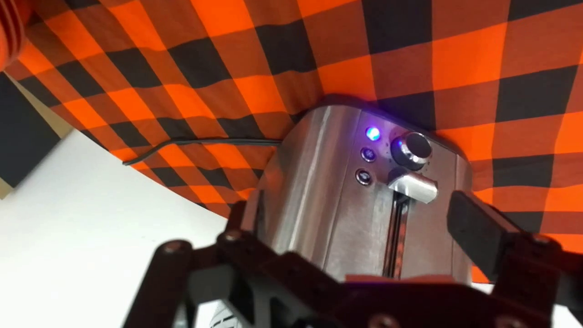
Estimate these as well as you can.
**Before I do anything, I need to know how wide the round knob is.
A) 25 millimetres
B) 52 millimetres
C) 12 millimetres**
A

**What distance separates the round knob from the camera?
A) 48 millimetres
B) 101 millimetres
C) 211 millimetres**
C

